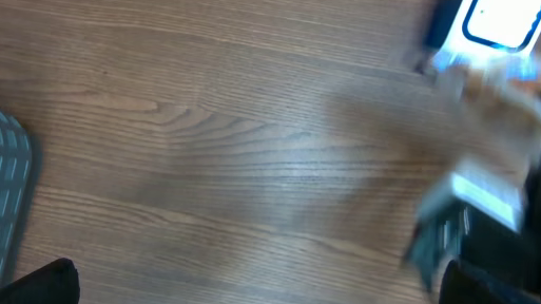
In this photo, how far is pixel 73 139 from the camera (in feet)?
1.293

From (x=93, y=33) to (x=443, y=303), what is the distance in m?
0.450

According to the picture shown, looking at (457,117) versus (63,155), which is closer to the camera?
(63,155)

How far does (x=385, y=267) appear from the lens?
409mm

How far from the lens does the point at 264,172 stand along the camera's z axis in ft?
1.336

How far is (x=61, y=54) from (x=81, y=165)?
0.137 m

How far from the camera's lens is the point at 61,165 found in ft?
1.282

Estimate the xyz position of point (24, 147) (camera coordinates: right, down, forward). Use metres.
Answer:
(-0.259, -0.005, 0.346)

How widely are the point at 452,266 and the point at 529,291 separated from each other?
0.518 feet

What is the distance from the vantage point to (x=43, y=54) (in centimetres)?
40.0

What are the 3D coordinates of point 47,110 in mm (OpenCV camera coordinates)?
(-266, -50, 395)

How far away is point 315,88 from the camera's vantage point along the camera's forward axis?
42.1cm

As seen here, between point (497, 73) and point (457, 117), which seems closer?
point (497, 73)

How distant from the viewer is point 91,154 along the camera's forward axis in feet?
1.294

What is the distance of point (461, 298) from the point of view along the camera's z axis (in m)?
0.080

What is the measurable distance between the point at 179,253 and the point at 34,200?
0.599ft

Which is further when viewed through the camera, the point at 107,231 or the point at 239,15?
the point at 239,15

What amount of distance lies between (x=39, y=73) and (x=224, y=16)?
0.233 m

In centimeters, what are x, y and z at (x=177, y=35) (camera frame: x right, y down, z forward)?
(-11.3, -14.2, 41.4)

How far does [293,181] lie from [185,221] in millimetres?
136

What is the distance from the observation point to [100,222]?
38.9 centimetres
